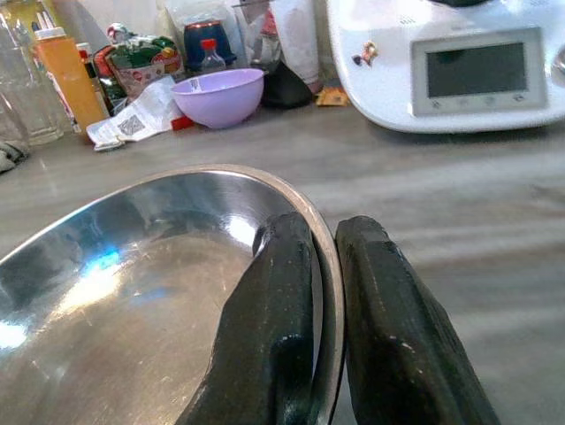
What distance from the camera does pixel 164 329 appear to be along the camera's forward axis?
15.2 cm

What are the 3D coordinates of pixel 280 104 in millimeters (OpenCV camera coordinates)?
(-3, -169, 563)

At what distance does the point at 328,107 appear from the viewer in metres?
0.54

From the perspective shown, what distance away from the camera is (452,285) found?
0.20m

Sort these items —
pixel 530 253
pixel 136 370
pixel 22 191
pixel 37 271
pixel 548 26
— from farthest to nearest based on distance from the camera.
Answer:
pixel 22 191 → pixel 548 26 → pixel 530 253 → pixel 37 271 → pixel 136 370

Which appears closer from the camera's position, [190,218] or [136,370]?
[136,370]

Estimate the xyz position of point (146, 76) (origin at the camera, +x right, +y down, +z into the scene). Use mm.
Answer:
(-214, -214, 564)

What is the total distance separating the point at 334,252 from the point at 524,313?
147 millimetres

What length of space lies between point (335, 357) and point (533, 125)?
365 millimetres

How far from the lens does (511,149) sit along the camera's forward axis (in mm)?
340

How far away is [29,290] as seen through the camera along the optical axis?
6.76 inches

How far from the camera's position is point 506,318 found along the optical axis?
0.18 m

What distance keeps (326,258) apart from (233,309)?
0.109 feet

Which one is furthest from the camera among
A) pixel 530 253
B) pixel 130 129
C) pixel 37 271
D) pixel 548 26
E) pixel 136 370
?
pixel 130 129

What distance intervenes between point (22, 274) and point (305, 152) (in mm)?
295

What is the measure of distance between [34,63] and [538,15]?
2.398 ft

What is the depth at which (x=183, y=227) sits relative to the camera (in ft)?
0.60

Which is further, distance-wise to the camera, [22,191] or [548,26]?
[22,191]

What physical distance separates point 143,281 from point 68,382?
5.0 centimetres

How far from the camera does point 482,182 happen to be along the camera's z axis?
296 mm

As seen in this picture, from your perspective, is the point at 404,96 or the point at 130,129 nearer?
the point at 404,96

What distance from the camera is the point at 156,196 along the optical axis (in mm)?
179

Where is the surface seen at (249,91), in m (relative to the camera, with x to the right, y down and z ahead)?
(-0.046, -0.168, 0.500)
